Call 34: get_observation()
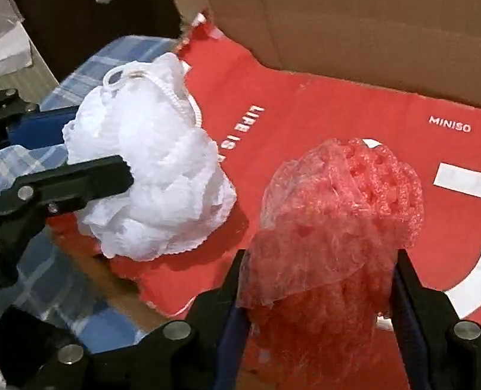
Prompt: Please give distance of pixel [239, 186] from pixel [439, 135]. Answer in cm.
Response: 16.1

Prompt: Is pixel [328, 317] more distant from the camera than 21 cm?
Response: No

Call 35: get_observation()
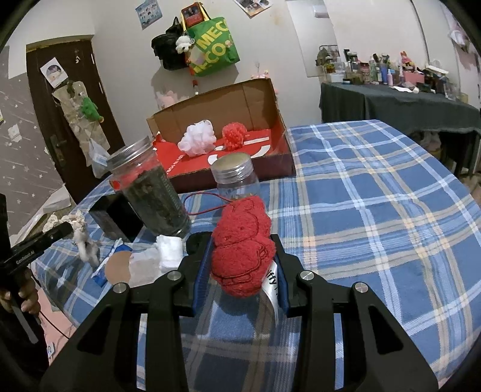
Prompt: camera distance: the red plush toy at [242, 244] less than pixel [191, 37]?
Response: Yes

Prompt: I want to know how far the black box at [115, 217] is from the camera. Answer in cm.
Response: 21.8

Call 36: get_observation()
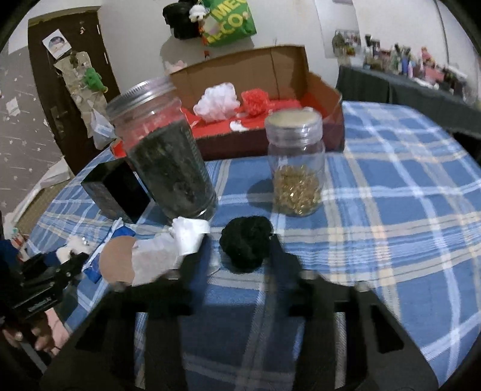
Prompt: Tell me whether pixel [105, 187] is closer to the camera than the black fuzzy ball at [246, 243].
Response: No

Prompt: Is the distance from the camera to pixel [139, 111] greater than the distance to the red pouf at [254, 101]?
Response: No

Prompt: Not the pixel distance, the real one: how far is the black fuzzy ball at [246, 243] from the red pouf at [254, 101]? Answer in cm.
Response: 30.0

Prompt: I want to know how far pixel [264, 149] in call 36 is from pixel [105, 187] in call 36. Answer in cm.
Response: 18.3

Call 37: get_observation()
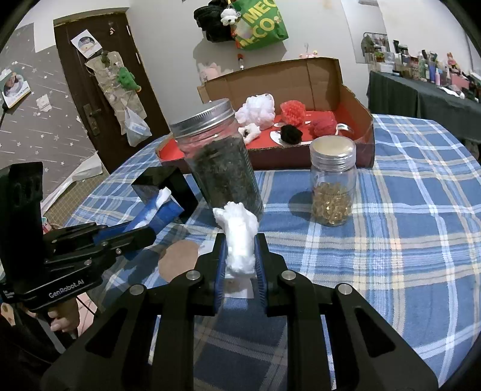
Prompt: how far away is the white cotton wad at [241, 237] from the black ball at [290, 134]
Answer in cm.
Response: 23.5

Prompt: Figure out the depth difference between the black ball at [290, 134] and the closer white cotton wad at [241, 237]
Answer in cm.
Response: 18.0

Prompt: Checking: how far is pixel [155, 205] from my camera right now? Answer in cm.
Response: 15.8

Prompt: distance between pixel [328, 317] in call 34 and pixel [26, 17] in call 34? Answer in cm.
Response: 139.2

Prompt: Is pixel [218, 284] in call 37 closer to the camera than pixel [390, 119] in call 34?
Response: Yes

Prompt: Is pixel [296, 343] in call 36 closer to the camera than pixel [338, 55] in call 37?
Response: Yes

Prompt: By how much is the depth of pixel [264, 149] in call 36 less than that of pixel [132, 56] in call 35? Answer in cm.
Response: 85.9

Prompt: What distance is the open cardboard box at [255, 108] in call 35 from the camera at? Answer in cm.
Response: 44.6

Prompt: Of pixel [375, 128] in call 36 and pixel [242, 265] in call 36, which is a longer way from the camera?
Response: pixel [375, 128] in call 36

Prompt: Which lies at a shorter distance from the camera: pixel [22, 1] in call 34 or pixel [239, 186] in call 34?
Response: pixel [239, 186] in call 34

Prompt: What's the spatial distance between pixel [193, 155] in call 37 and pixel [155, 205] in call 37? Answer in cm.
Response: 5.9

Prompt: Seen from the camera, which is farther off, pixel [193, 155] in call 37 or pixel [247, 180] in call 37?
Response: pixel [247, 180] in call 37

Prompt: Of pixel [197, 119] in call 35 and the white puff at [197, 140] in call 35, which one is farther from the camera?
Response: pixel [197, 119] in call 35

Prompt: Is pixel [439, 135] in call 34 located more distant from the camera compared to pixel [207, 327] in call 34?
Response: Yes

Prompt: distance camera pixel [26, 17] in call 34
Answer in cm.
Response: 103.3

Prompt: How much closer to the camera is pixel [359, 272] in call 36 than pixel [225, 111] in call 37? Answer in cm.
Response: 3.6

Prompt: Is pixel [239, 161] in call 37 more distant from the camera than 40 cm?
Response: No

